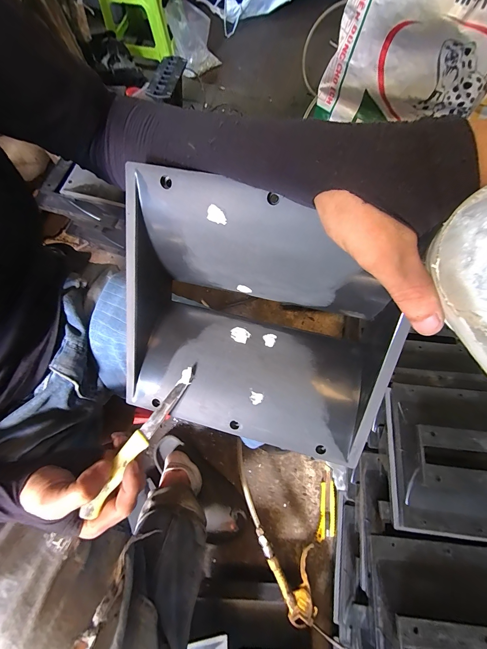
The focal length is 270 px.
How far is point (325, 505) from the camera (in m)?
0.624
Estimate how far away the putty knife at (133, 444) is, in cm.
26.0
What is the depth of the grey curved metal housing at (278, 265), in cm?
24.0
